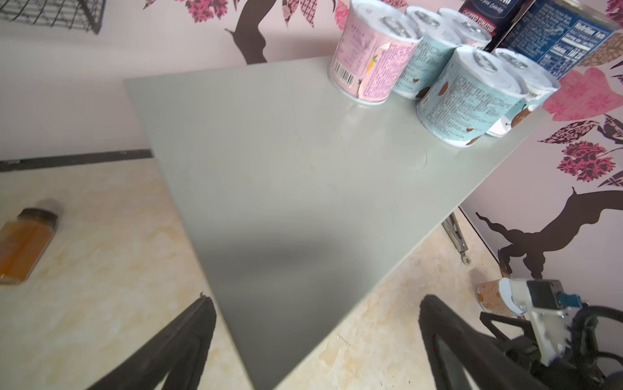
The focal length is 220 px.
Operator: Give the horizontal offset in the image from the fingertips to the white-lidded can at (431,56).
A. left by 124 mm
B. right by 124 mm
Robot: B
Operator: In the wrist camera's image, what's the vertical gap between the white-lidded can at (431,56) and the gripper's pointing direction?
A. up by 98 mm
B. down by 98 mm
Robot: A
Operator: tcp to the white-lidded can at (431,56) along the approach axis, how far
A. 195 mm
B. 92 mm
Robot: A
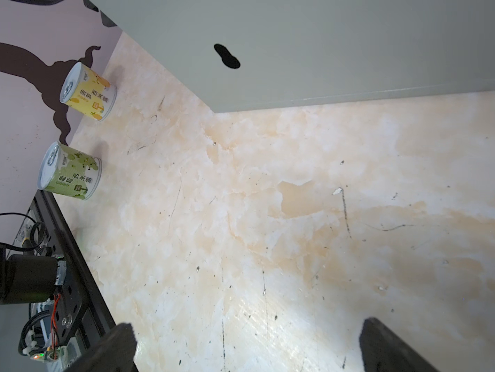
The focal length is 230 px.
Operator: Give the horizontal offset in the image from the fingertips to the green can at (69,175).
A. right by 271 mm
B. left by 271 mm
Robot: B
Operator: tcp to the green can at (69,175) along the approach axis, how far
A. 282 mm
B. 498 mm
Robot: A
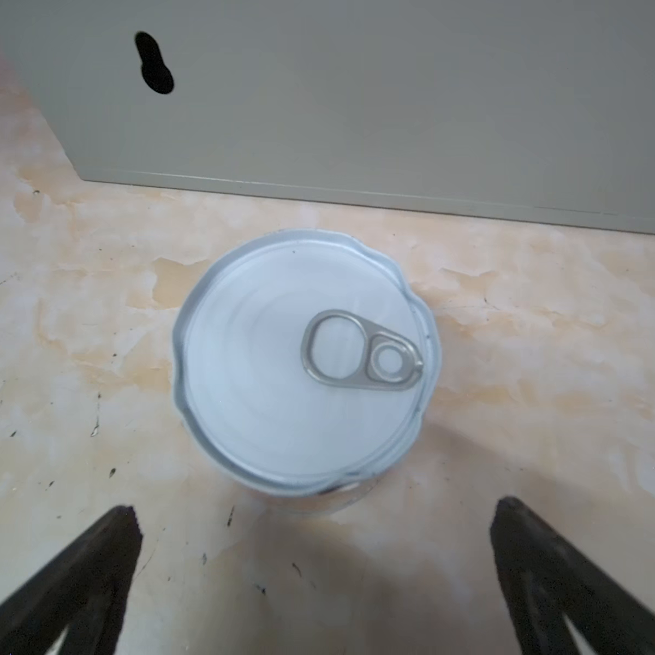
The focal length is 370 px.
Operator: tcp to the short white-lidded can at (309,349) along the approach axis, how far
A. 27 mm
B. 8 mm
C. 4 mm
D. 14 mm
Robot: A
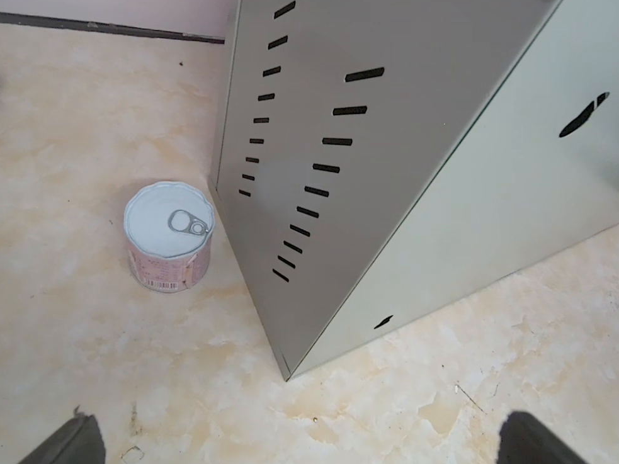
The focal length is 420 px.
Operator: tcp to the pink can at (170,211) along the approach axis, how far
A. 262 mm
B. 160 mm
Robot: A
